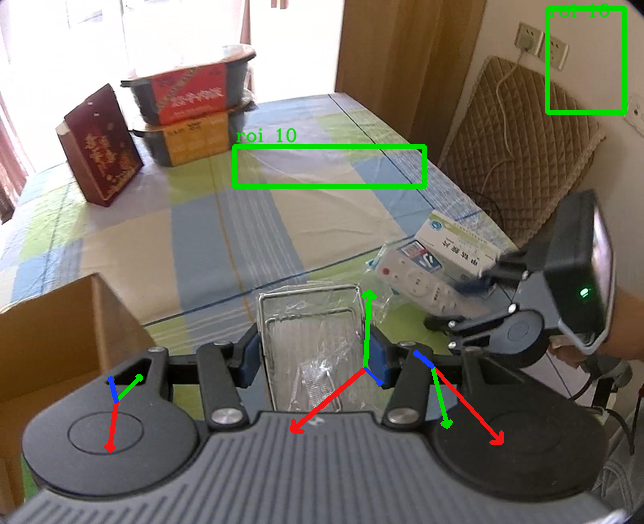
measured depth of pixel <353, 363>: 129 mm
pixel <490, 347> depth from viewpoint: 192 mm
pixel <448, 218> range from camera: 381 mm
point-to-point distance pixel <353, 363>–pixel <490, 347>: 132 mm
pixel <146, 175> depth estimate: 435 mm
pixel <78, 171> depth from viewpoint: 327 mm
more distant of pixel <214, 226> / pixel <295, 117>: pixel <295, 117>
